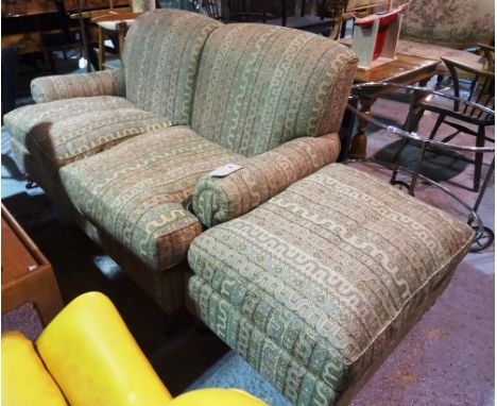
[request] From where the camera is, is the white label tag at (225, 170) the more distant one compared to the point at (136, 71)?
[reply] no
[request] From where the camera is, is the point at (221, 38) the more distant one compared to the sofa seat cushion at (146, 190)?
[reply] yes
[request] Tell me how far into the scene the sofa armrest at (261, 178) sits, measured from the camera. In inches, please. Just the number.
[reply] 70
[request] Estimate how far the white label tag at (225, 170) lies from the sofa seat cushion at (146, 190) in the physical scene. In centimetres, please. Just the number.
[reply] 27
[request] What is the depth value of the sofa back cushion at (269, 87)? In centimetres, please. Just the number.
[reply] 199
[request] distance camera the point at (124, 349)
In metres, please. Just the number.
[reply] 1.28
